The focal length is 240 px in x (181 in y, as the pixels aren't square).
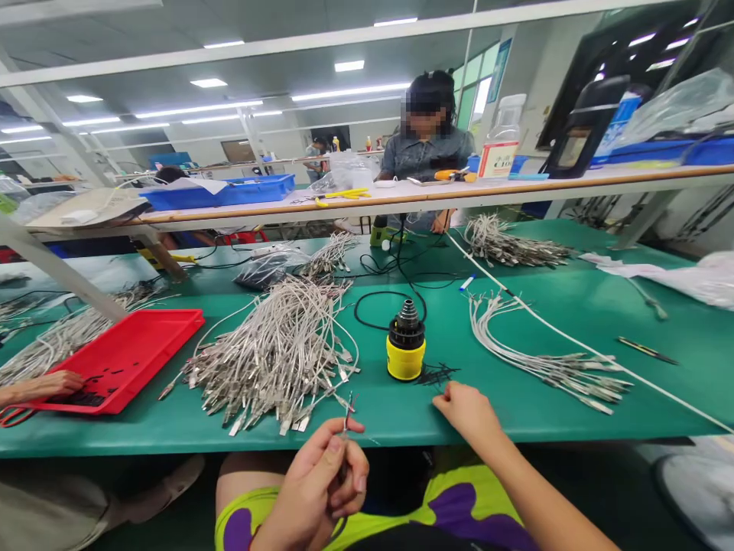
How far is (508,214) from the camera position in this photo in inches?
147.54

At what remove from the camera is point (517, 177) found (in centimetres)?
61.4

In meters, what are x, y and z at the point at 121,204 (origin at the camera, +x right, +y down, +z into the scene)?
(-0.664, -0.252, 0.585)

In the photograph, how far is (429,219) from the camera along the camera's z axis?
139.3cm

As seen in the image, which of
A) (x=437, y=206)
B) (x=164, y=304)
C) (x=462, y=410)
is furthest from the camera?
(x=164, y=304)

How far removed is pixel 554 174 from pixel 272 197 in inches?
26.90

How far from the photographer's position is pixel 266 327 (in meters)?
0.61

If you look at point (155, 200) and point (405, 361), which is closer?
point (405, 361)

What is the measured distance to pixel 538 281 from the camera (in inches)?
36.25

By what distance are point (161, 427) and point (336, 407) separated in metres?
0.38

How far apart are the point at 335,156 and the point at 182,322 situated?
753mm

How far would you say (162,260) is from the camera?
0.94m

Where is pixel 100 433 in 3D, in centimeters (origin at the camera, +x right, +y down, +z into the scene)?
(-57.8, 45.2, 46.6)

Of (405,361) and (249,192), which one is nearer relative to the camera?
(405,361)

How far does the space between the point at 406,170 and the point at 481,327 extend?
1.02m

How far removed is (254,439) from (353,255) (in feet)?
2.99

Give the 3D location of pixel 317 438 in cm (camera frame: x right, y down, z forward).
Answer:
(-5.8, 24.7, 27.0)

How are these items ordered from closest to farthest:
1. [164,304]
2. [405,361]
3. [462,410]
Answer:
[462,410]
[405,361]
[164,304]

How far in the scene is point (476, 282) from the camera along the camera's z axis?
3.001ft

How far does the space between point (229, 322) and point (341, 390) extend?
47.5cm

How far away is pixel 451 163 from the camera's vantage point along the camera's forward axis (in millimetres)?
1133

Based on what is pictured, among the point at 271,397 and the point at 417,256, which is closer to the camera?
the point at 271,397

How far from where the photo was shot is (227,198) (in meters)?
0.58
